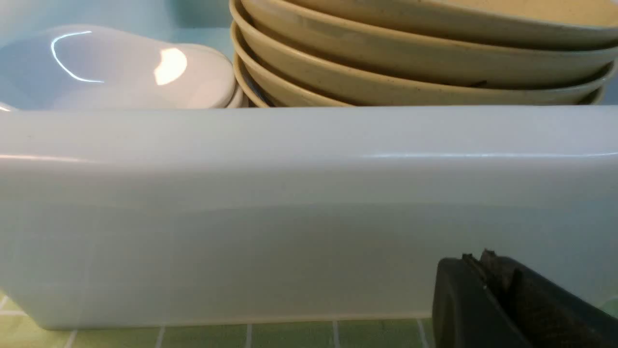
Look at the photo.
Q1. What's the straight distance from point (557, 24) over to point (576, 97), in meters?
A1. 0.044m

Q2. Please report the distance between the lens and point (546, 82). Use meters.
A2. 0.197m

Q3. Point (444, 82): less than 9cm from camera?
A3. no

